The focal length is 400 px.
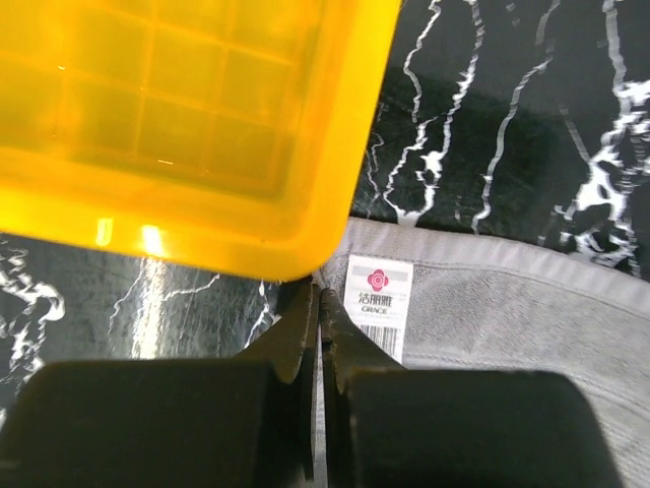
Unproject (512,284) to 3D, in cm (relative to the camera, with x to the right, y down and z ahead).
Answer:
(9.4, 1.8, 19.9)

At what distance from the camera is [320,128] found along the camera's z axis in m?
0.12

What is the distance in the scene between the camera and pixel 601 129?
19.0 centimetres

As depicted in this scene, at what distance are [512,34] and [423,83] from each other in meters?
0.05

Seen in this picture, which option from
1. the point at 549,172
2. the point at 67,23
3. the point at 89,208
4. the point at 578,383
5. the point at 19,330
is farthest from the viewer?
the point at 578,383

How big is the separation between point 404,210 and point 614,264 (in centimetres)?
12.4

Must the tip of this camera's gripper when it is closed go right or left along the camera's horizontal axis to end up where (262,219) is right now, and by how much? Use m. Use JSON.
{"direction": "left", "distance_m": 0.020}

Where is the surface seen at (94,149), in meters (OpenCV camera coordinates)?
(-0.091, -0.038, 0.155)

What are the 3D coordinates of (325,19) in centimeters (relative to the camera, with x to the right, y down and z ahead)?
(0.0, -8.9, 15.3)

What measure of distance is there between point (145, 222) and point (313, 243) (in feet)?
0.15

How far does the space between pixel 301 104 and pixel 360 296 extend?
0.09 metres

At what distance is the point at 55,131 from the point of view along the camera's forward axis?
0.495 feet

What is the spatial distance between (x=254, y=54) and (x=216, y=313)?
112mm

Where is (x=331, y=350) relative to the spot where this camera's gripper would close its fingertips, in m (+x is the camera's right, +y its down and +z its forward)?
(0.003, 0.003, -0.062)

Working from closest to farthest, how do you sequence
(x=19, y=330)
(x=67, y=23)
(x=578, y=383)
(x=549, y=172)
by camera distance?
(x=67, y=23) < (x=19, y=330) < (x=549, y=172) < (x=578, y=383)

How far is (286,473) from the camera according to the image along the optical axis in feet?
0.20

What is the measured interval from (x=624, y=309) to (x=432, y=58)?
16.8 centimetres

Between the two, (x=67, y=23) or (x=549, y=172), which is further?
(x=549, y=172)

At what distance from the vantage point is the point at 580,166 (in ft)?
0.63

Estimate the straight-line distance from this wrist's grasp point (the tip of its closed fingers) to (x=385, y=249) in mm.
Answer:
50

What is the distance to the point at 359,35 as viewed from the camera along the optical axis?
0.347ft

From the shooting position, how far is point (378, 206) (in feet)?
0.59

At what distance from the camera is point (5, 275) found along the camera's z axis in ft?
0.53

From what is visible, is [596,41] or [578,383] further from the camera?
[578,383]

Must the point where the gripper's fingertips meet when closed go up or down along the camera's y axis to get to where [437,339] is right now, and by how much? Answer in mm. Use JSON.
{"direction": "down", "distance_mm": 26}

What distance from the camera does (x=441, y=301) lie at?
195 mm

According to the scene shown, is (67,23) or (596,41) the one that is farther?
(596,41)
